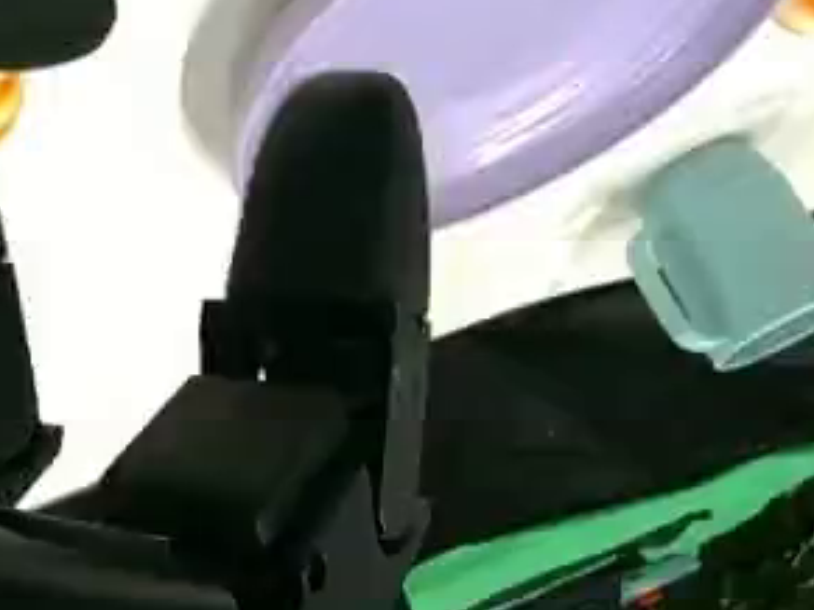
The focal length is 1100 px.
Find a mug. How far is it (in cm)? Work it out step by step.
Pixel: (742, 275)
Opposite edges: (653, 308), (804, 207)
Apparent size = √((804 − 653)² + (308 − 207)²) = 182 px
True size ≈ 8.3 cm
Depth = focal length × true size / apparent size = 1100 × 8.3 / 182 = 50.2 cm
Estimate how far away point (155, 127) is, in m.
0.330
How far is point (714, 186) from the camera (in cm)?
52.3
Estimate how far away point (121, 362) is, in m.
0.485
